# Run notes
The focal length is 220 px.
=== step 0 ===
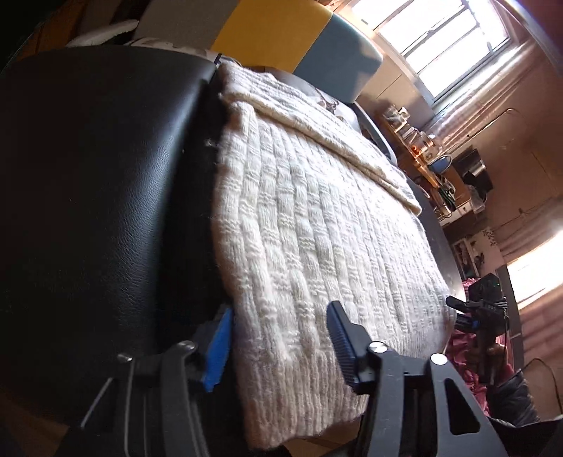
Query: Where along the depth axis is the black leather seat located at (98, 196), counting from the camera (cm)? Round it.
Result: 11 centimetres
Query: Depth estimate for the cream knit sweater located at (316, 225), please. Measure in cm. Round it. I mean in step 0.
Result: 20 centimetres
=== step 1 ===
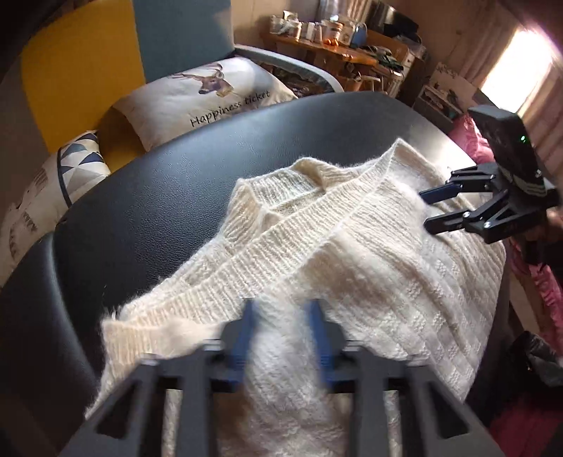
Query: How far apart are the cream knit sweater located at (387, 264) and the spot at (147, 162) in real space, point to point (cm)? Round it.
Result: 28 centimetres
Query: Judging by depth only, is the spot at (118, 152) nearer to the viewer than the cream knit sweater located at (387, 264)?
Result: nope
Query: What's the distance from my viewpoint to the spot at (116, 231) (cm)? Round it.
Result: 17 centimetres
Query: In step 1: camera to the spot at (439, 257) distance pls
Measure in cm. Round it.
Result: 16 centimetres
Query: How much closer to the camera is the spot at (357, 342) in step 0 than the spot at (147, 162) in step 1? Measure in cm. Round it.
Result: 13 centimetres
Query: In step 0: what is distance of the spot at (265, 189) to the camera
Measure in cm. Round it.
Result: 19 centimetres
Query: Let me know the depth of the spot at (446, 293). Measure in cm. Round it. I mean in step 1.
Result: 14 centimetres
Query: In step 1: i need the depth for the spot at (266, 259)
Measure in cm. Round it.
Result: 14 centimetres
